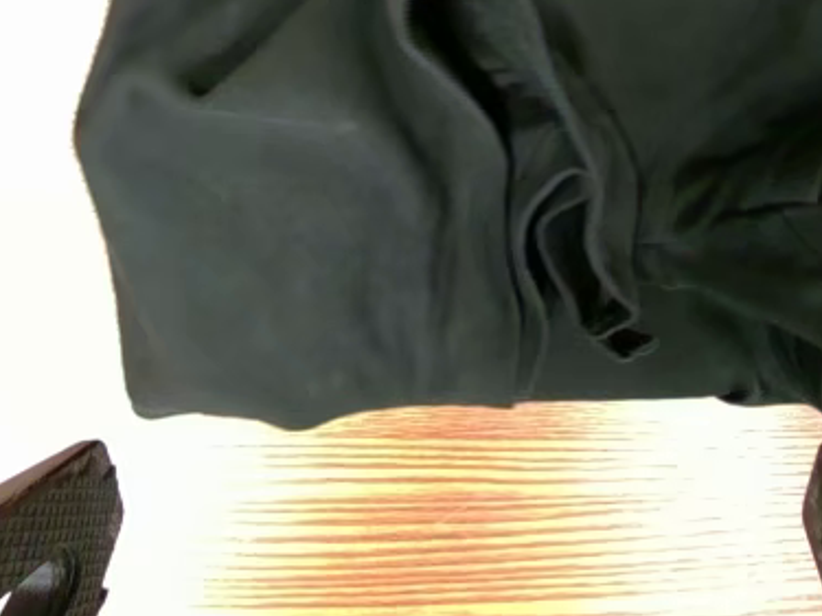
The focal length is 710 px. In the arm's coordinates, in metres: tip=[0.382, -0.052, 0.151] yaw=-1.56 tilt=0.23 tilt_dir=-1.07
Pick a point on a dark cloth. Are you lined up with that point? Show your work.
Dark cloth: pixel (638, 117)
Spot straight below the gripper: (373, 161)
Gap right in the image ≈ 0.098 m
Gap up in the image ≈ 0.013 m
Image right, in the arm's axes = (cos(yaw), sin(yaw)) = (cos(-1.56), sin(-1.56)) = (0.011, -1.000)
Image up, in the arm's axes = (-sin(yaw), cos(yaw)) = (1.000, 0.011)
Move = gap right × image right + gap up × image up = 0.098 × (0.011, -1.000) + 0.013 × (1.000, 0.011) = (0.014, -0.098) m
Goal = tip + move = (0.382, -0.052) + (0.014, -0.098) = (0.396, -0.150) m
Distance to move = √(0.014² + (-0.098)²) = 0.099 m
Lined up (within 0.02 m)? 0.099 ≥ 0.02, so no
